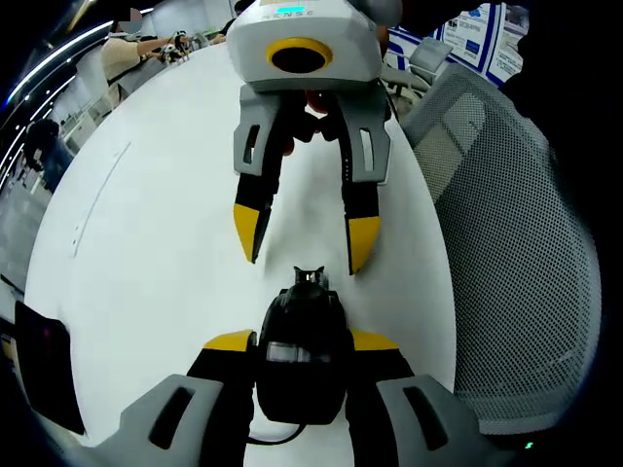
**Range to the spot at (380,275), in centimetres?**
18.4 centimetres

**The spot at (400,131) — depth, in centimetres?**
27.0 centimetres

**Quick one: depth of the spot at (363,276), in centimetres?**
18.5 centimetres

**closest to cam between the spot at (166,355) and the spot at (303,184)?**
the spot at (166,355)

